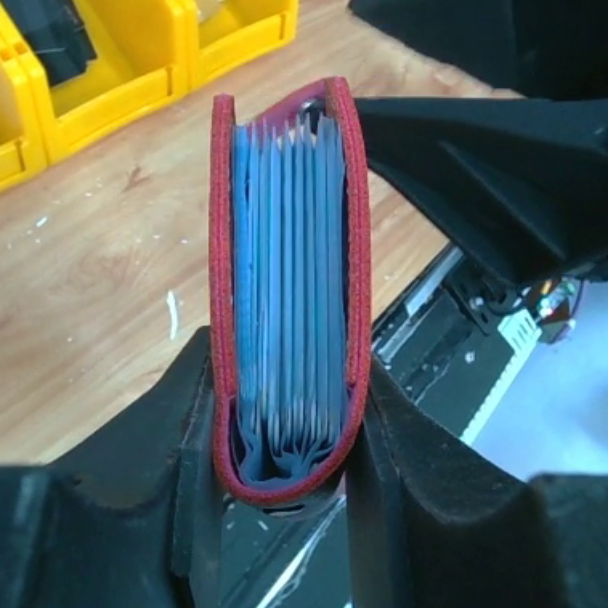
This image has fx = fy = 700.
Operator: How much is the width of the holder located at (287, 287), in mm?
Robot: The holder located at (287, 287): about 25mm.
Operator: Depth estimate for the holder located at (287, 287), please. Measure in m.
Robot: 0.11m or so.
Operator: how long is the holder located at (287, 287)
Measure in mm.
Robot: close to 69mm
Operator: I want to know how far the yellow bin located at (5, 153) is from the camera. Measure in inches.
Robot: About 16in from the camera.
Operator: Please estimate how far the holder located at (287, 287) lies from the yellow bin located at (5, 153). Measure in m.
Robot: About 0.34m apart.
